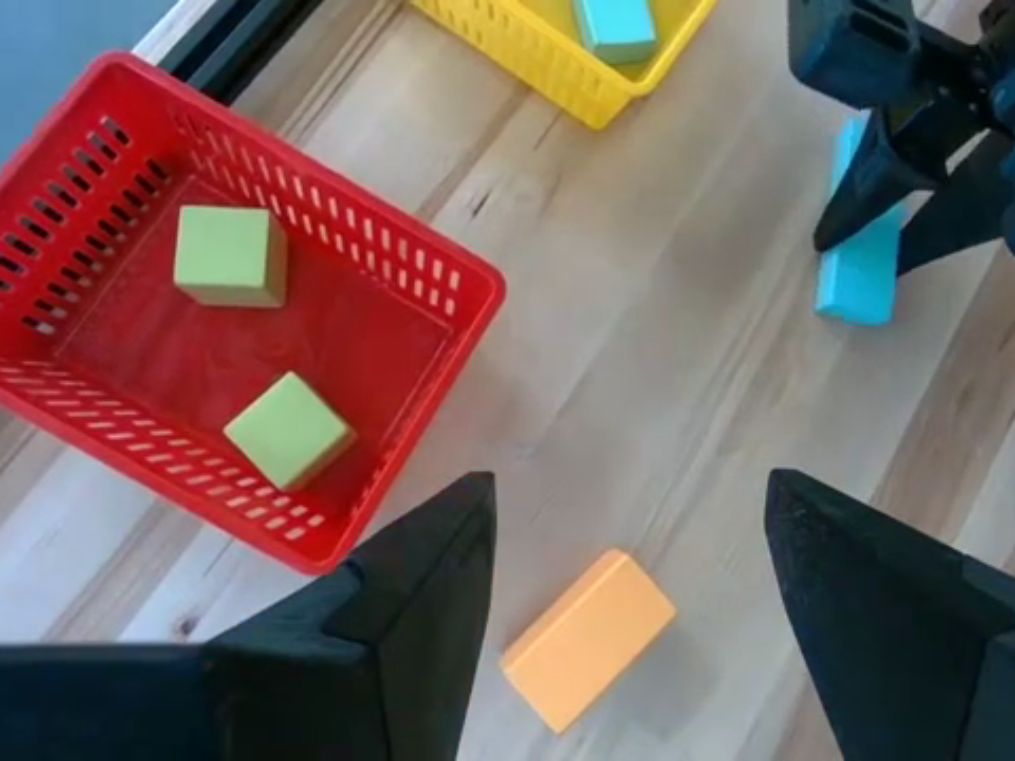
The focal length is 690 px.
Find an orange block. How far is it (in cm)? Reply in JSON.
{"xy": [588, 635], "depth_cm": 24.4}
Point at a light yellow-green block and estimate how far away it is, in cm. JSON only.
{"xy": [288, 432], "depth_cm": 23.5}
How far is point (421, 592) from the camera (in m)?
0.069
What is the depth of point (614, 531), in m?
0.280
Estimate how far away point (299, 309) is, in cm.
27.2
